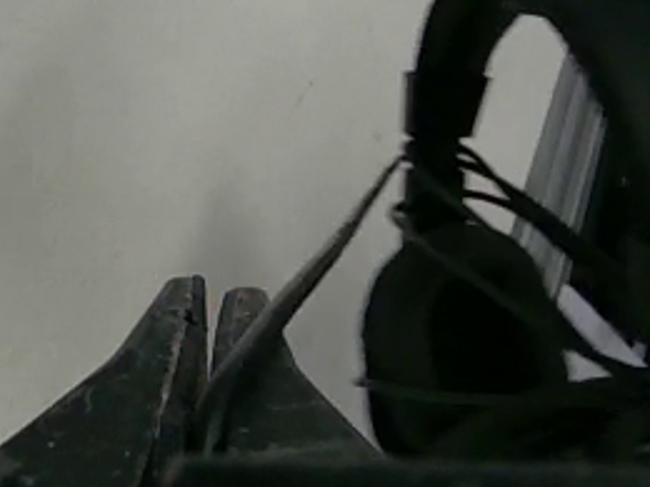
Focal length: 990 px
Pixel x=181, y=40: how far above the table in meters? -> Its height is 0.000 meters.
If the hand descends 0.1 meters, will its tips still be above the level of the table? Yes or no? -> yes
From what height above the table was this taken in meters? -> The camera is at 0.352 meters.
